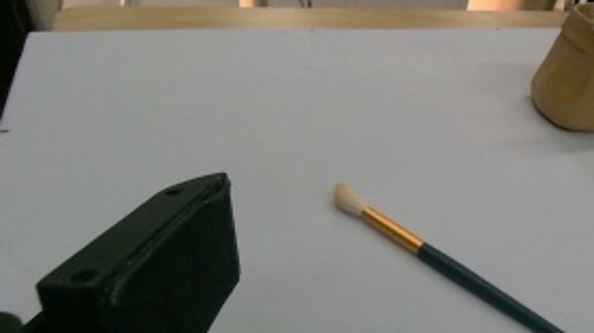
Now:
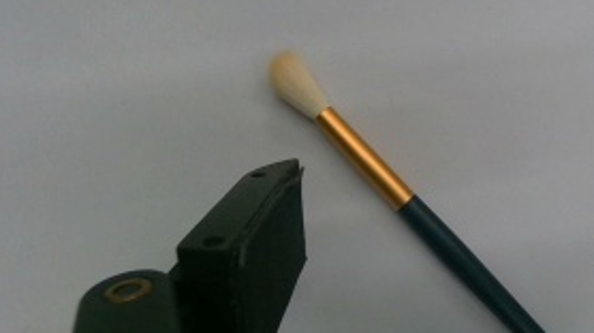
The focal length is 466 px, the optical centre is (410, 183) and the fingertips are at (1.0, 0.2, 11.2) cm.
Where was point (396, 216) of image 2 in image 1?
[416, 258]
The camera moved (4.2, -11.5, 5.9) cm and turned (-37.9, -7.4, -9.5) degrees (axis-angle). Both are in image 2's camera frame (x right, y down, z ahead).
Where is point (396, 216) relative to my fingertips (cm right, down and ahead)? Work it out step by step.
In image 1: (416, 258)
Lens distortion: small
With the camera's turn undone = (416, 258) rotated by (37.9, 7.4, 9.5) degrees = (498, -67)
Disparity in y = -67 - 216 = -283 px
Pixels from centre = -67 - 183 = -250 px
Depth = (focal length * move down - pixels from centre * move ahead) / disparity = (466 * (-11.5) - (-250) * 5.9) / (-283) = (-5359 - (-1475)) / (-283) = -3884 / (-283) = 13.7 cm
Right of the camera = (x - centre x) * depth / focal length = (396 - 410) * 13.7 / 466 = -0.4 cm
Down from the camera = (y - centre y) * depth / focal length = (216 - 183) * 13.7 / 466 = 1.0 cm
From the fingertips = (right, down, depth) - fingertips = (-0.4, 1.0, 13.7) - (1.0, 0.2, 11.2) = (-1.4, 0.8, 2.5) cm
Would closing now pinch that exact spot? no
